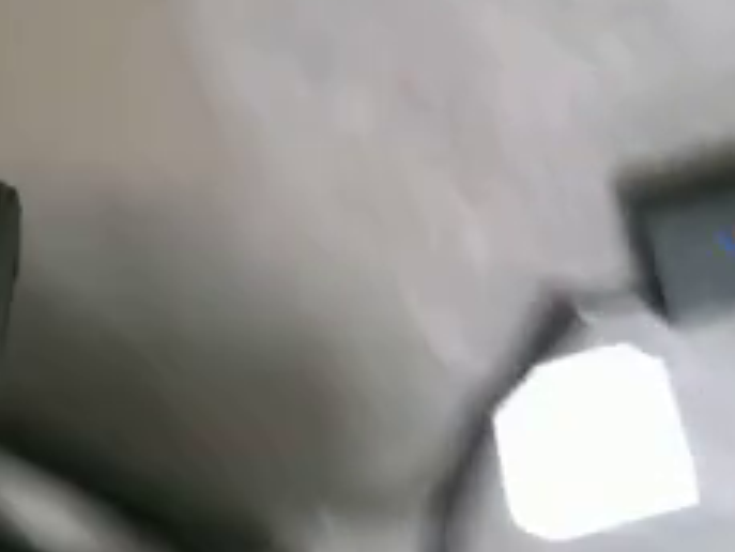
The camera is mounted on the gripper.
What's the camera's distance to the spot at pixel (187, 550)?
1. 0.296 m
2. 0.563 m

2

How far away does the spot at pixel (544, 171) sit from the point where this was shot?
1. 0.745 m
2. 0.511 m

1

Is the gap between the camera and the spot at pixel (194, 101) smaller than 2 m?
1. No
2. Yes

2

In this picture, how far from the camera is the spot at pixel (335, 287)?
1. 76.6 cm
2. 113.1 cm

1

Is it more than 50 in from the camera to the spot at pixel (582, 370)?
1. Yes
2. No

2

